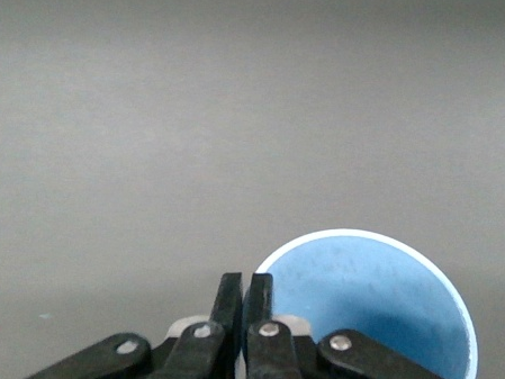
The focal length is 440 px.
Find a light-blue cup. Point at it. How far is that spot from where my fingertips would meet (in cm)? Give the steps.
Where the fingertips would meet: pixel (248, 318), depth ≈ 16.4 cm
Light-blue cup: pixel (341, 278), depth ≈ 20.8 cm
Ahead = object depth - fingertip depth = 20.8 - 16.4 = 4.4 cm
Right of the fingertips ≈ 4.2 cm
Down from the fingertips ≈ -0.3 cm
Straight-line distance = sqrt(ahead^2 + right^2 + down^2) = sqrt(4.4^2 + 4.2^2 + (-0.3)^2) = 6.1 cm
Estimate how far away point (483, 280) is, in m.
0.365
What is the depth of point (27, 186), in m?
0.427
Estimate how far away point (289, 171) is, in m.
0.396
